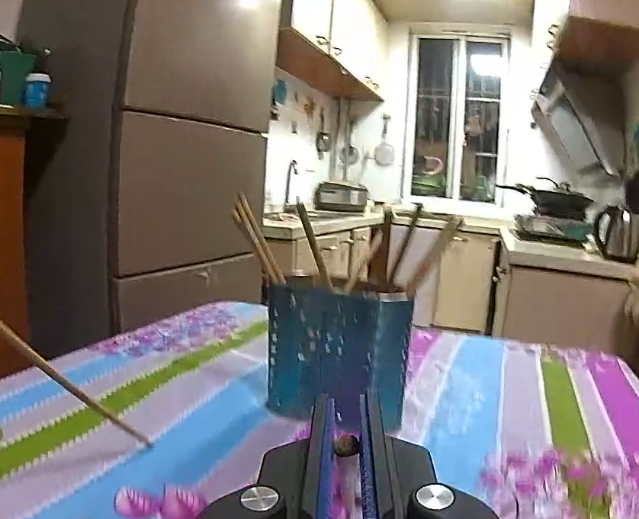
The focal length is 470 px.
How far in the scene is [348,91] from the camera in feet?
10.323

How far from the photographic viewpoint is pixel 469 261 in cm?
290.7

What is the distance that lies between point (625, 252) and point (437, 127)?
7.365ft

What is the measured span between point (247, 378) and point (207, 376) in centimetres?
4.9

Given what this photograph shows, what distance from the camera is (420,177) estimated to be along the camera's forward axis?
3549 mm

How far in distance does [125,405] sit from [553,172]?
329.6cm

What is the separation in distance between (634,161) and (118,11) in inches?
77.23

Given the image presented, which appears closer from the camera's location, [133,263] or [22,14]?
[133,263]

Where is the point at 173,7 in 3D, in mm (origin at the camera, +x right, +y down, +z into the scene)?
(-331, -567, 911)

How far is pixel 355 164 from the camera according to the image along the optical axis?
140.29 inches

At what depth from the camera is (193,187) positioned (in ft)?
3.557

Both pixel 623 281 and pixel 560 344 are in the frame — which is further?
pixel 560 344

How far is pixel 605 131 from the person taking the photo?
183.3 cm

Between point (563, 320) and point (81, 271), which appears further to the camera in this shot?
point (563, 320)

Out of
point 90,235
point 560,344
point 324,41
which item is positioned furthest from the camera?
point 324,41

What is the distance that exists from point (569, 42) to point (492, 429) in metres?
1.769

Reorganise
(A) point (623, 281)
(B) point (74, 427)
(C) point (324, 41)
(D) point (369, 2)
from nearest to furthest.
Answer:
(B) point (74, 427), (A) point (623, 281), (C) point (324, 41), (D) point (369, 2)

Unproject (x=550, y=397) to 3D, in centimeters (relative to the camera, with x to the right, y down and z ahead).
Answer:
(28.3, 16.8, 51.1)

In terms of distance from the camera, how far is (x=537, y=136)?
310.4 centimetres

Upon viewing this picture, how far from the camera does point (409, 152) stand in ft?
11.592

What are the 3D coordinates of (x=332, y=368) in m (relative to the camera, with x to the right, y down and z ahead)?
(0.012, 0.103, 0.437)

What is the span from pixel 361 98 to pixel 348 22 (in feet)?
2.965

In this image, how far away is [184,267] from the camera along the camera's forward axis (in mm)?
1089
